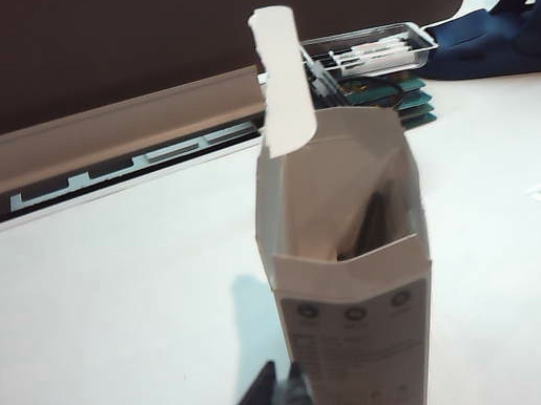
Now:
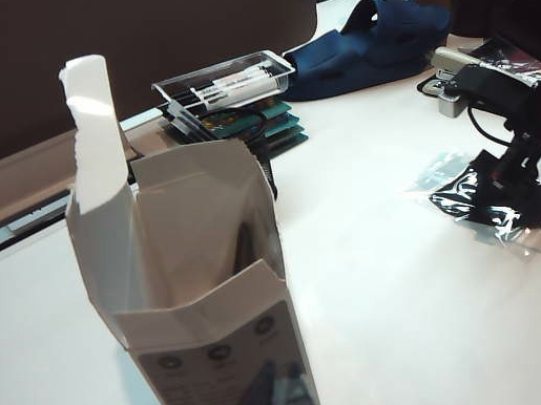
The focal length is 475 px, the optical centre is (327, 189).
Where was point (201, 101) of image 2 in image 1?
[337, 65]
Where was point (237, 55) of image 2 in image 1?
[379, 23]
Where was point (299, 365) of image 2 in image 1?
[421, 346]
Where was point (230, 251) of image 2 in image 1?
[357, 217]
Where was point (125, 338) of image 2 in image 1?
[274, 279]
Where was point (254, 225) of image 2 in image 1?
[390, 196]
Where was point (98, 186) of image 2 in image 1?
[288, 133]
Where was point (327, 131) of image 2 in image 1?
[458, 114]
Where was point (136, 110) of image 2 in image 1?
hidden
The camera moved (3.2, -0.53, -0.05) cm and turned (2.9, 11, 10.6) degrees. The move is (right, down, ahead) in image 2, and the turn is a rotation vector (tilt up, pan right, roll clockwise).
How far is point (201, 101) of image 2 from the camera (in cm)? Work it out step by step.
Same point in image 1: (337, 65)
Lens distortion: small
With the camera's turn undone = (337, 65) rotated by (-2.9, -11, -10.6) degrees = (225, 97)
Disparity in x = 225 - 201 = 24 px
Pixels from centre = 225 - 327 = -102 px
Depth = (focal length * move right - pixels from centre * move ahead) / disparity = (475 * 3.2 - (-102) * (-0.05)) / 24 = (1520 - 5.1) / 24 = 1514.9 / 24 = 63.1 cm
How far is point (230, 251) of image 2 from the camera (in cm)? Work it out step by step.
Same point in image 1: (357, 217)
Lens distortion: small
With the camera's turn undone = (357, 217) rotated by (-2.9, -11, -10.6) degrees = (273, 244)
Disparity in x = 273 - 230 = 43 px
Pixels from centre = 273 - 327 = -54 px
Depth = (focal length * move right - pixels from centre * move ahead) / disparity = (475 * 3.2 - (-54) * (-0.05)) / 43 = (1520 - 2.7) / 43 = 1517.3 / 43 = 35.3 cm
